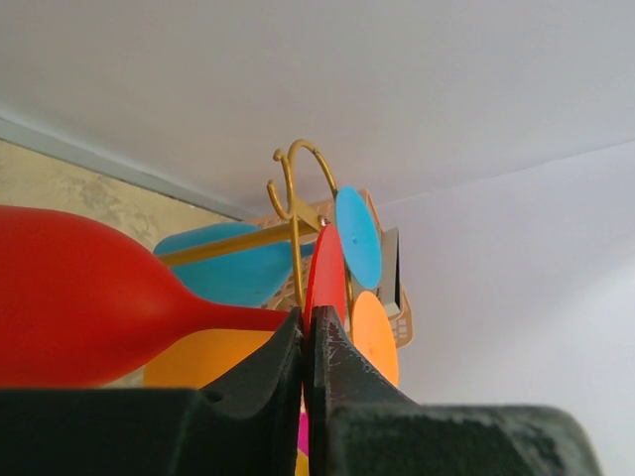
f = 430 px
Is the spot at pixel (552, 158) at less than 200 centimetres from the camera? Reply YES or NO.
YES
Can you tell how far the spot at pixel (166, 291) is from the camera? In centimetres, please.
The depth is 15.7 centimetres.
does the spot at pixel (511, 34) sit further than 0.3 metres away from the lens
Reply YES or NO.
YES
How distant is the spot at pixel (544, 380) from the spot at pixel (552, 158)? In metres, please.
The distance is about 0.487 metres.
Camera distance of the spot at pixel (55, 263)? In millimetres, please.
The camera is 143 millimetres from the spot at pixel (55, 263).
